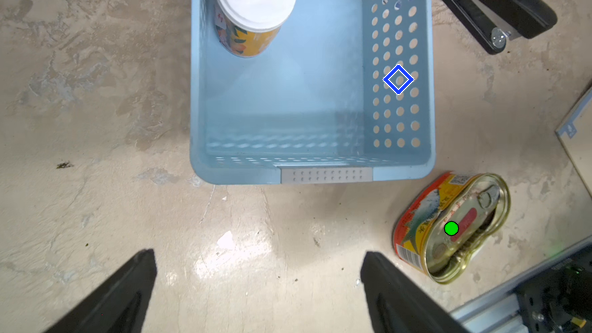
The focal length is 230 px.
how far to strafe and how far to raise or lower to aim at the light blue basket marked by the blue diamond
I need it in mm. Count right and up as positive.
[143, 30]

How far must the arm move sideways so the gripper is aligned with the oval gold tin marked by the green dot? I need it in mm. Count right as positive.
214

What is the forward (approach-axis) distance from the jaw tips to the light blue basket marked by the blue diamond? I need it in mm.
177

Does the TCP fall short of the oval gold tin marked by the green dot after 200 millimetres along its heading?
Nope.

